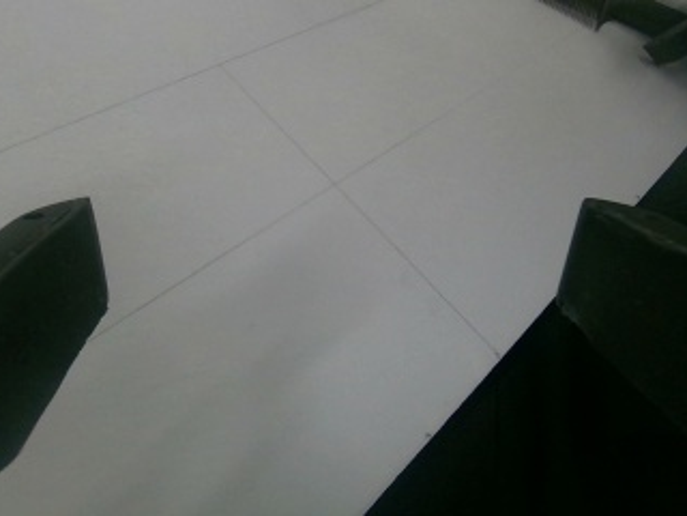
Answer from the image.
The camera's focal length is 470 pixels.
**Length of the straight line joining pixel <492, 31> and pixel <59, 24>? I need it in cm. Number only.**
26.9

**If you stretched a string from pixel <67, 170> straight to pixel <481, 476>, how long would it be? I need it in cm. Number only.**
20.5

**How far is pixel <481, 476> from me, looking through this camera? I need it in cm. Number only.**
17.8

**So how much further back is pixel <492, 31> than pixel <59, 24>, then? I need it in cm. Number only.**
10.4

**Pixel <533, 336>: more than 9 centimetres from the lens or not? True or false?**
True

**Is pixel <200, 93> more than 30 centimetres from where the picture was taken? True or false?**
False

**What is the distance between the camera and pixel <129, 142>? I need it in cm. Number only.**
20.2

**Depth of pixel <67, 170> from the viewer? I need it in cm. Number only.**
18.6

